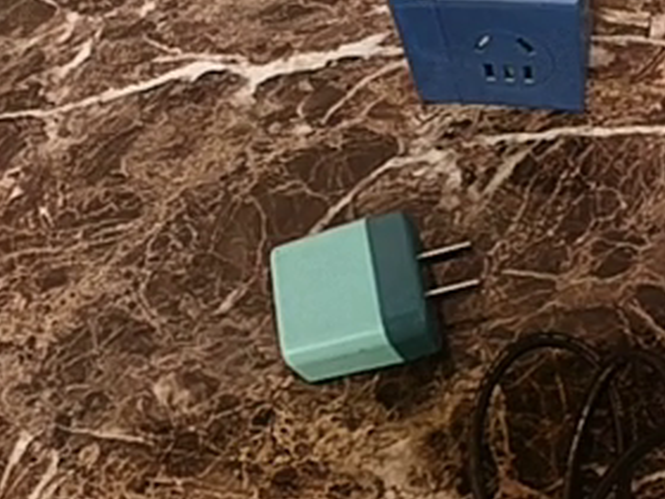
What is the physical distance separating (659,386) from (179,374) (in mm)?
156

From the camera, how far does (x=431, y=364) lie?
24.8 centimetres

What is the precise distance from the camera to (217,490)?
0.820 feet

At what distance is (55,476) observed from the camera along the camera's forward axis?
10.63 inches

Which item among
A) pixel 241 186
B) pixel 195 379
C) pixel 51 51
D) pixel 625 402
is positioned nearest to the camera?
pixel 625 402

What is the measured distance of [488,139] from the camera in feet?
0.91

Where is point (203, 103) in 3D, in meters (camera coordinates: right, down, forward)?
(-0.052, -0.059, 0.323)

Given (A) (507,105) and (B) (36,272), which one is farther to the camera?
(B) (36,272)

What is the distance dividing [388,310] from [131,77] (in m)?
0.18

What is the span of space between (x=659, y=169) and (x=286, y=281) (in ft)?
0.42

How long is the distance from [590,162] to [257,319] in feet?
0.40

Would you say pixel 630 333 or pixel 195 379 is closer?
pixel 630 333

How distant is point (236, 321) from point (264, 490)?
0.06 m

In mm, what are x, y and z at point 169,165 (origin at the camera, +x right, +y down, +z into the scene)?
(-63, -33, 314)

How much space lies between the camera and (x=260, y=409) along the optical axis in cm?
25.8

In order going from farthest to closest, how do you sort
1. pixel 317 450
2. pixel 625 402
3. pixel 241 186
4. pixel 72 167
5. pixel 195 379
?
pixel 72 167 > pixel 241 186 > pixel 195 379 > pixel 317 450 > pixel 625 402

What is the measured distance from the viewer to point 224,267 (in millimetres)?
285

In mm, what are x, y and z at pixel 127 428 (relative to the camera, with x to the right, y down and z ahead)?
(-71, 60, 269)

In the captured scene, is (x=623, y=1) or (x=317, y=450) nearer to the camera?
(x=317, y=450)

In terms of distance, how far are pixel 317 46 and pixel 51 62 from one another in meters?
0.14

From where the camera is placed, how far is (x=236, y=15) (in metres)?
0.34

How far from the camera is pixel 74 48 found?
0.36m

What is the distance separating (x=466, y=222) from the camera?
0.27m
